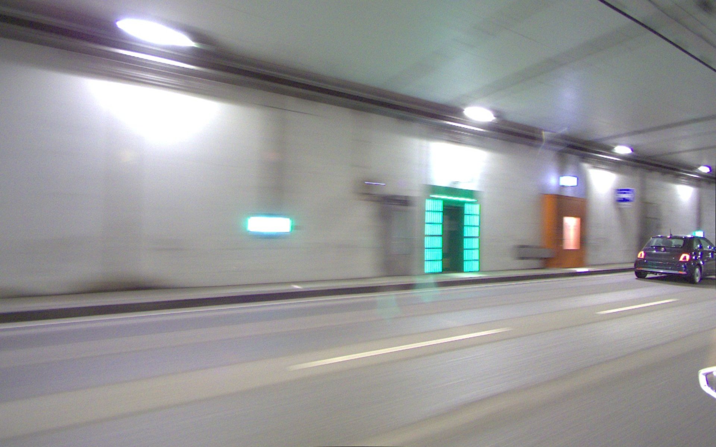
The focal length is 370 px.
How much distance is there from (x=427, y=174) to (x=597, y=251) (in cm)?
990

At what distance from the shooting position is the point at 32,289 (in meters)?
6.45

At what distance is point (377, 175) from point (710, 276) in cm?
1177

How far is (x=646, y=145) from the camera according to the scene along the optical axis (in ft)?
51.2

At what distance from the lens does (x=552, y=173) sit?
563 inches

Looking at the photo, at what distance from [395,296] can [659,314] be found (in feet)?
16.2

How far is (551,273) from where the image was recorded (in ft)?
39.6

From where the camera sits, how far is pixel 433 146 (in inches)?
441

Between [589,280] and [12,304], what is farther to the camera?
[589,280]

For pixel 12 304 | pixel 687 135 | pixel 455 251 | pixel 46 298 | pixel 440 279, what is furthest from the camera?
pixel 687 135

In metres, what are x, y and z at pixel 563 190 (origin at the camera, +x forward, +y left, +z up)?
(14.72, -8.13, 1.36)

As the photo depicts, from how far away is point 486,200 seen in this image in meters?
12.4

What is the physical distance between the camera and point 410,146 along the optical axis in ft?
35.4

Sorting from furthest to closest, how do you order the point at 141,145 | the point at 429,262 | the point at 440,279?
1. the point at 429,262
2. the point at 440,279
3. the point at 141,145

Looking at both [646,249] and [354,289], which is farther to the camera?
[646,249]

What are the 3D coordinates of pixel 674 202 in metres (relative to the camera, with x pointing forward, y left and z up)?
(20.00, -17.11, 1.27)

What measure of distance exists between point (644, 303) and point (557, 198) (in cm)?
677

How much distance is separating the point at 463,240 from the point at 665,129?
871 centimetres

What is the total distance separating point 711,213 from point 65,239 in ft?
103

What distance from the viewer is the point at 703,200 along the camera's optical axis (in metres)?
22.1

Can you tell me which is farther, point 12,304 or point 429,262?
point 429,262

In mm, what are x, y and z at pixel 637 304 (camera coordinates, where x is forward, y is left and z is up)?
(7615, -5742, -1559)

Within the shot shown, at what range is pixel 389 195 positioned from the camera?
10.1 m
